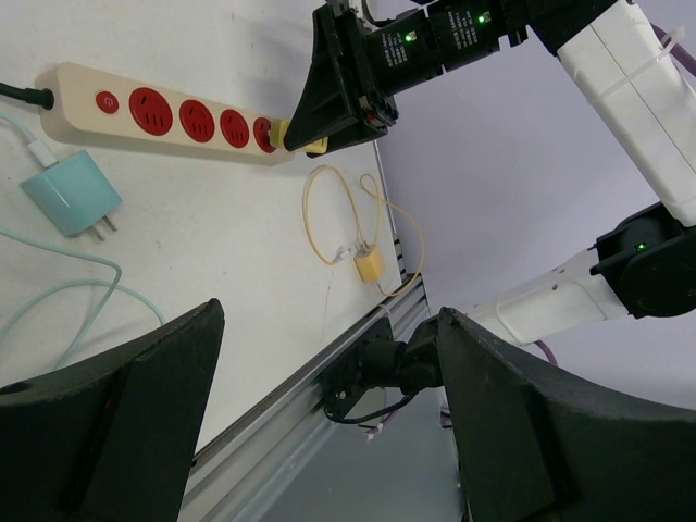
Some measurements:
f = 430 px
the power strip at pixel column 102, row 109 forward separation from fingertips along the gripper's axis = 18.6 cm
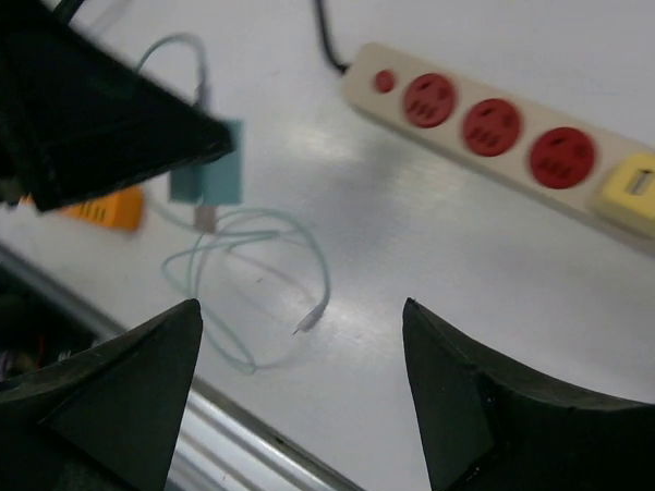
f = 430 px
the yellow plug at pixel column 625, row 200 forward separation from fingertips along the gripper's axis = 6.8 cm
